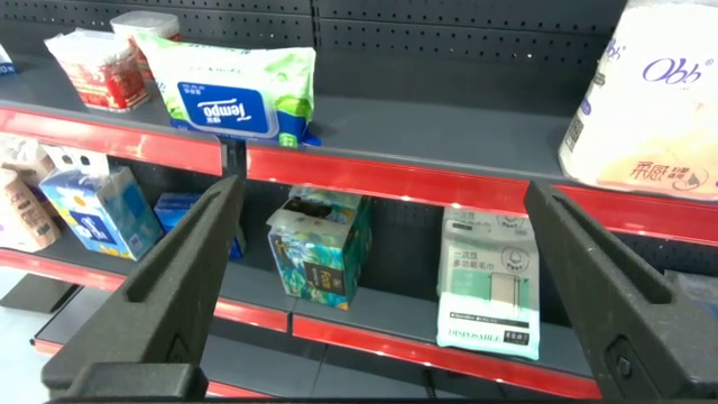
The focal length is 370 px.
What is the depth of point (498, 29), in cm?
53.2
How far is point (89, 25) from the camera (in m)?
0.661
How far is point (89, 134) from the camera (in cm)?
45.4
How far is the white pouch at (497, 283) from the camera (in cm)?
61.5
